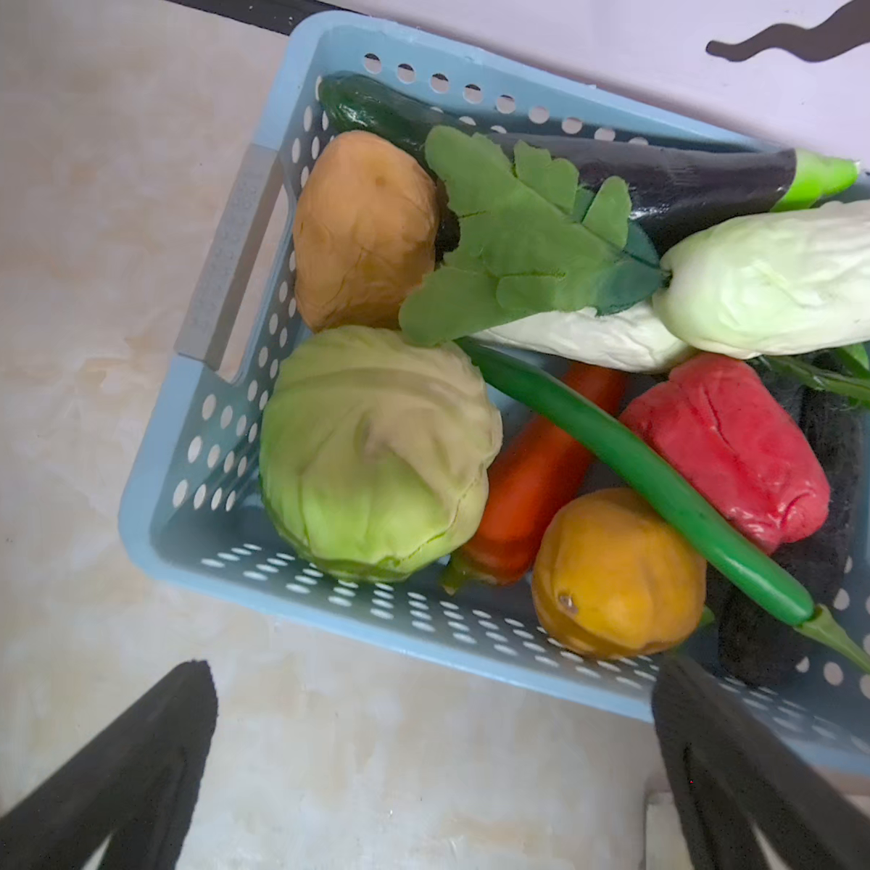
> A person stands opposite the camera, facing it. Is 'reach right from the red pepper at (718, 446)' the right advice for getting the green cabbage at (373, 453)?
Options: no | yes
yes
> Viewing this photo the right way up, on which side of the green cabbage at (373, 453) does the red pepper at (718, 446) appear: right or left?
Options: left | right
right
